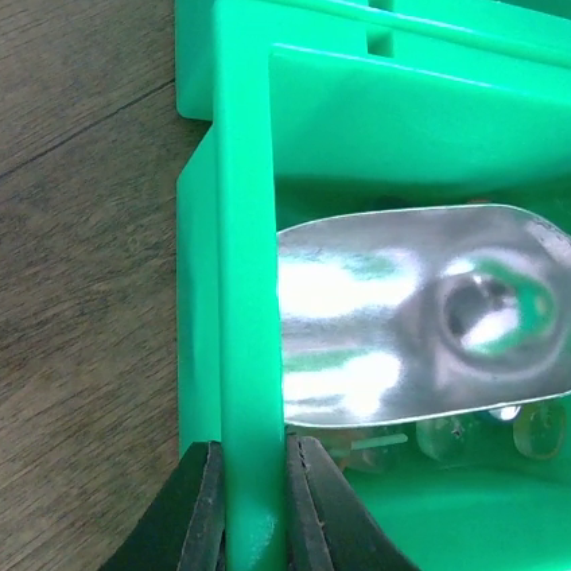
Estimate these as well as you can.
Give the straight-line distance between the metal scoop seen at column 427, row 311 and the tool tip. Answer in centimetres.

It measures 7.8 centimetres.

